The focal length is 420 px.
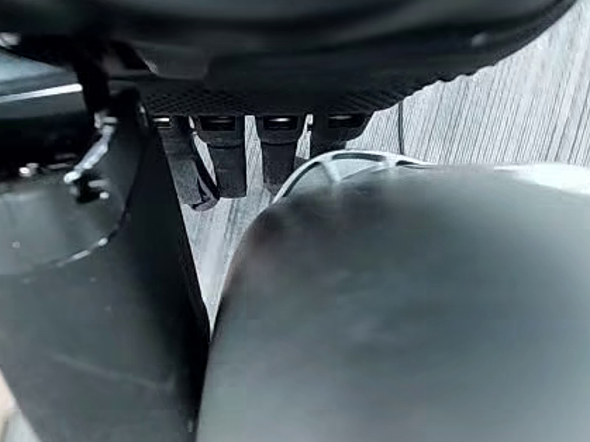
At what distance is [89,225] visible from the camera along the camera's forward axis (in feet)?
0.17

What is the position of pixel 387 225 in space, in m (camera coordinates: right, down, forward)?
(0.017, 0.001, 0.079)

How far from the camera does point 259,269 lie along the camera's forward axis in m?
0.08

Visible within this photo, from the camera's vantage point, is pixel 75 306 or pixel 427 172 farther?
pixel 427 172

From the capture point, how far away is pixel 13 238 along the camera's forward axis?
0.05 m

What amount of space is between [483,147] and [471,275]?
0.51 m

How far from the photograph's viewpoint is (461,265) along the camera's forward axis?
0.07 metres

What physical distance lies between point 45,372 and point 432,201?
0.07 meters

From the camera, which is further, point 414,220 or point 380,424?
point 414,220

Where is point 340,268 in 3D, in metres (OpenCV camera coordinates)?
(0.007, 0.008, 0.073)

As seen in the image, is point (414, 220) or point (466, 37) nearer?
point (466, 37)

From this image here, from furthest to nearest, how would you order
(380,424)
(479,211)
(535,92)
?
(535,92) → (479,211) → (380,424)

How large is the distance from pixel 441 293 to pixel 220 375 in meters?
0.04

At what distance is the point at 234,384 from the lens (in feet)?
0.22

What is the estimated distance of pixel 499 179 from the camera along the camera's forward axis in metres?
0.10

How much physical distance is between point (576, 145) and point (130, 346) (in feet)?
1.92

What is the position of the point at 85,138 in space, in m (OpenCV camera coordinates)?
(-0.027, -0.011, 0.052)

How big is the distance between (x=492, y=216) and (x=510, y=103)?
0.52 metres

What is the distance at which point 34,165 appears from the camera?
2.06 inches

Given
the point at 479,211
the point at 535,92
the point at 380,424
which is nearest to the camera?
the point at 380,424

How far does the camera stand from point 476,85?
0.53 m

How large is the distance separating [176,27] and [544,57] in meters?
0.59

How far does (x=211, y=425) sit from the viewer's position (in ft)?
0.22
